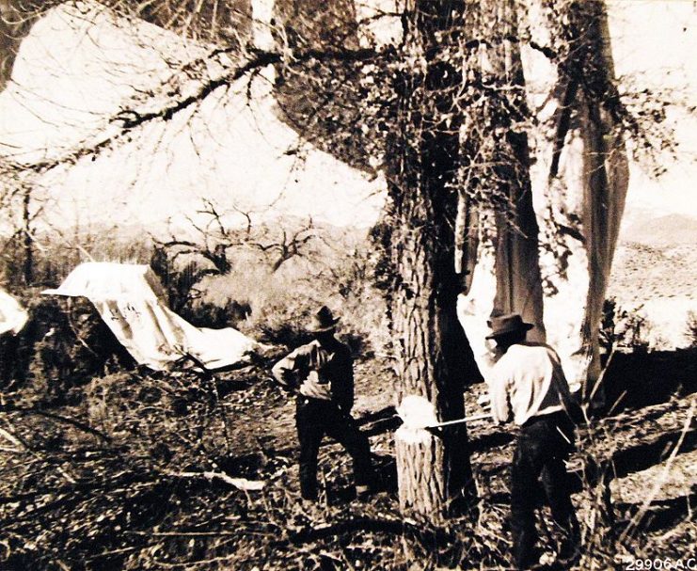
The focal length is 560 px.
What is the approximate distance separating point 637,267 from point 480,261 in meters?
5.40

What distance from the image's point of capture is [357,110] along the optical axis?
389 centimetres

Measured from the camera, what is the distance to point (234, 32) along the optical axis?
369 cm

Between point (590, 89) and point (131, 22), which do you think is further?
point (590, 89)

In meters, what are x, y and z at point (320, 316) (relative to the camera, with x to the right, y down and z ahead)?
(-0.23, 0.25, 4.53)

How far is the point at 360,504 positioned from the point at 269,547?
3.86ft

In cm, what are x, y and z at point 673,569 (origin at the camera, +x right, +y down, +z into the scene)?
(190, 166, 327)

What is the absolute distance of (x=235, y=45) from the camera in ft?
12.7

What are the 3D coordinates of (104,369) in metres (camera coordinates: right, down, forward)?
(-3.33, 1.15, 7.66)

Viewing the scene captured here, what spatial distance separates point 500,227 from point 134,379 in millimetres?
5090

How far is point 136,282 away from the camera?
324 inches

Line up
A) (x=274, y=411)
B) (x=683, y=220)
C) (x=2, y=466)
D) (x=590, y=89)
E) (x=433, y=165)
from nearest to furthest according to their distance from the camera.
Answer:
(x=433, y=165), (x=590, y=89), (x=2, y=466), (x=274, y=411), (x=683, y=220)

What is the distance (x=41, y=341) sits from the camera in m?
7.70

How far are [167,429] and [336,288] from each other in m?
3.80

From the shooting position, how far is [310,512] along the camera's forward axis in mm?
4355

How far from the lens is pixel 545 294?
6051mm

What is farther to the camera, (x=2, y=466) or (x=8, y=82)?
(x=2, y=466)

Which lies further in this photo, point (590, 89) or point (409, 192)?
point (590, 89)

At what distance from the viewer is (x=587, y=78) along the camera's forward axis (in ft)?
15.5

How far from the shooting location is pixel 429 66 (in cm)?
353

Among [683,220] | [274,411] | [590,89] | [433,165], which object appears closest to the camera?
[433,165]

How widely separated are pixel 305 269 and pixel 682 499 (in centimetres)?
652

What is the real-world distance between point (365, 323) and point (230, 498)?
472cm
